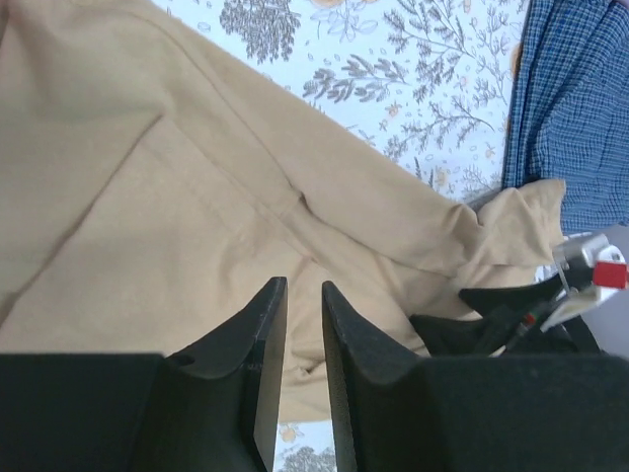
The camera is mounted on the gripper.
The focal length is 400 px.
Operator: Straight-line distance, the spot at <368, 28> to the spot at <33, 344> (metres)? Reply in plain English.
Robot: The spot at <368, 28> and the spot at <33, 344> are 0.32 m apart.
Operator: depth from camera for the spot at <33, 344>
Report lengths in metres. Reply in plain English.
Robot: The camera sees the spot at <33, 344> at a depth of 0.23 m.
Operator: Tell me how far into the scene the spot at <512, 333> sits, measured from the camera. Report lengths in metres. Reply in plain English.
Robot: From the viewpoint of this photo, the spot at <512, 333> is 0.32 m away.
Operator: How far do you reckon the spot at <512, 333> is from the spot at <156, 317> (metres)? Reply in plain English.
Robot: From the spot at <512, 333> to the spot at <156, 317> it is 0.27 m.
Operator: When you look at this photo, can you tell me which of the two, the spot at <156, 317> or the spot at <368, 28>, is positioned farther away from the camera that took it? Reply in plain English.
Robot: Depth comparison of the spot at <156, 317> and the spot at <368, 28>: the farther is the spot at <368, 28>.
